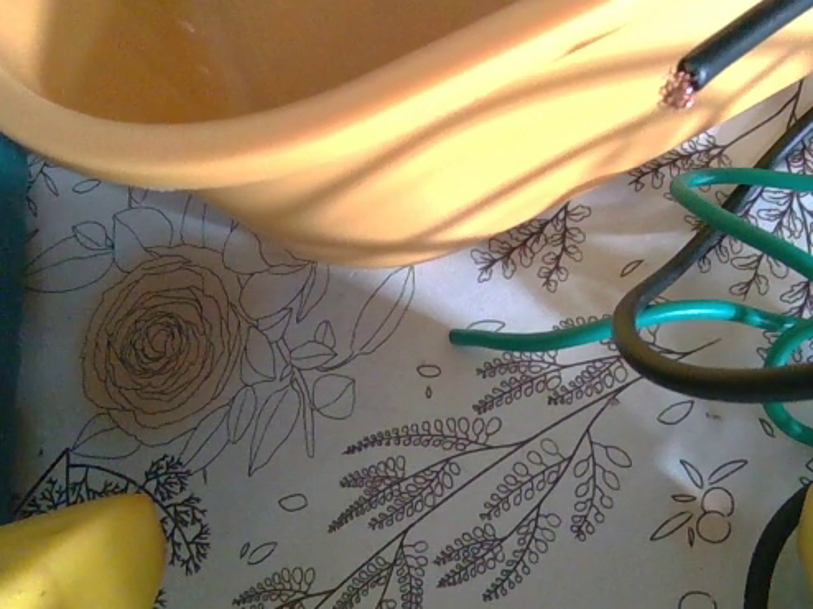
The left/right displacement of the orange plastic tub at <382, 73> relative to the tool tip is 1.0 cm to the left.
To line up on the orange plastic tub at <382, 73>, the camera view shows the gripper should go up.
